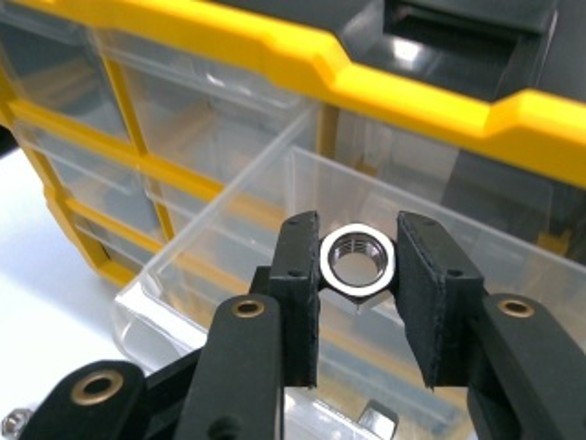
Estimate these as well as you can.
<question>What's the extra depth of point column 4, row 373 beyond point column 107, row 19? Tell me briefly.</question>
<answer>Estimated 20.2 cm.</answer>
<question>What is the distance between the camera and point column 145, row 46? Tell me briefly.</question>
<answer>About 18.1 cm from the camera.</answer>
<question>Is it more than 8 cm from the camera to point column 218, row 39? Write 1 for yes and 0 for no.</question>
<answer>1</answer>
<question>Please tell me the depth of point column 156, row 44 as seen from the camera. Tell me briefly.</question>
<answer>17.7 cm.</answer>
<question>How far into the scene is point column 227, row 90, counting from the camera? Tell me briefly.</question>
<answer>16.7 cm from the camera.</answer>
